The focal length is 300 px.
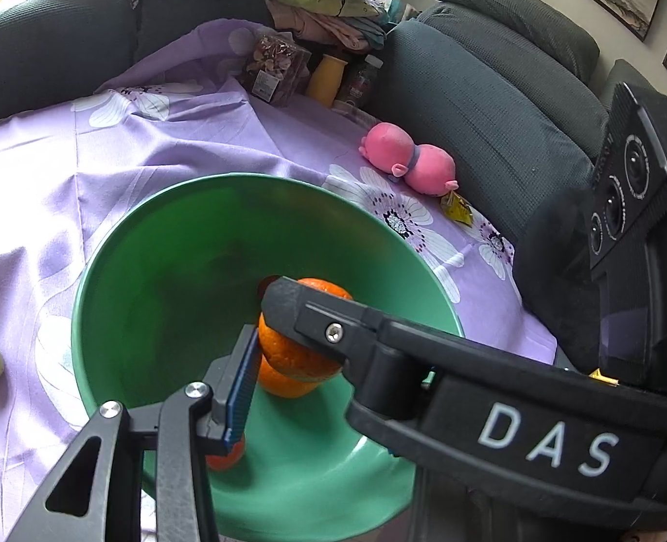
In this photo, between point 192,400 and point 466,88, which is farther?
point 466,88

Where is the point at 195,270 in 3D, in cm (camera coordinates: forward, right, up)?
(18.8, -9.4, 0.0)

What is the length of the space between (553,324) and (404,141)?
0.45 metres

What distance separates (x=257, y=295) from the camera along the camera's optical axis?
8.43 inches

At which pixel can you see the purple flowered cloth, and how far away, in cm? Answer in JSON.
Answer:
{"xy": [167, 146], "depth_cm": 24.7}

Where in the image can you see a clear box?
(275,68)

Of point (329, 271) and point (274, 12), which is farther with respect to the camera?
point (274, 12)

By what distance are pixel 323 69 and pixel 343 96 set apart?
77 mm

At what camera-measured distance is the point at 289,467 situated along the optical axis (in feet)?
0.48

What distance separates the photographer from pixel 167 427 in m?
0.06

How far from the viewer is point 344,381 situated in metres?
0.20

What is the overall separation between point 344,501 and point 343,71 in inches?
28.01

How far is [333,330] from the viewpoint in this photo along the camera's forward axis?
0.265 feet

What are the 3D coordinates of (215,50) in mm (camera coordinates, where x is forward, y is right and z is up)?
(382, -200, 382)

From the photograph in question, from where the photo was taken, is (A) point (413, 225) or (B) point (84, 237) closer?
(B) point (84, 237)

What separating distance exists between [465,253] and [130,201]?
0.45m

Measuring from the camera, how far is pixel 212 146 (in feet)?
0.88

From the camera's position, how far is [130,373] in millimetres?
127

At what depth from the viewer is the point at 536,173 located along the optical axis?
489 millimetres
